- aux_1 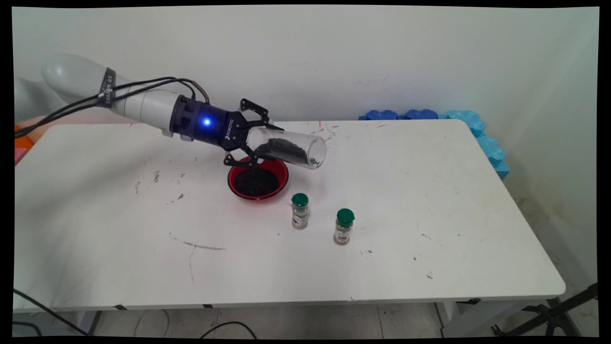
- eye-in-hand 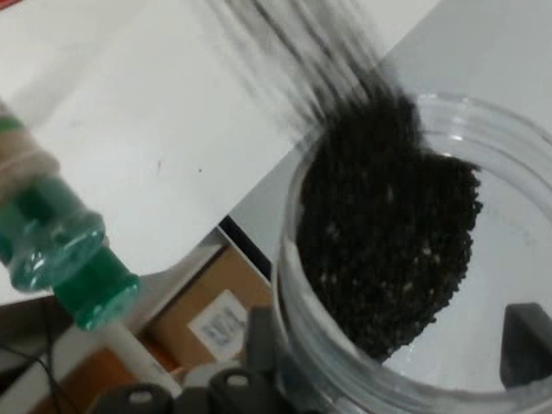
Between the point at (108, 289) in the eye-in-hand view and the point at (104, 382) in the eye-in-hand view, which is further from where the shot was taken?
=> the point at (104, 382) in the eye-in-hand view
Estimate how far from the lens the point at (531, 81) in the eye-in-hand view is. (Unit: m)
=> 0.842 meters
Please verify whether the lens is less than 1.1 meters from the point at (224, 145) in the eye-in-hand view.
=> yes
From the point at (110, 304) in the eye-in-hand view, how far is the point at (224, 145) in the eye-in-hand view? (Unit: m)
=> 0.303 meters
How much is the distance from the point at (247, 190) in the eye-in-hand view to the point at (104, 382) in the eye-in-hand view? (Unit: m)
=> 0.577 meters
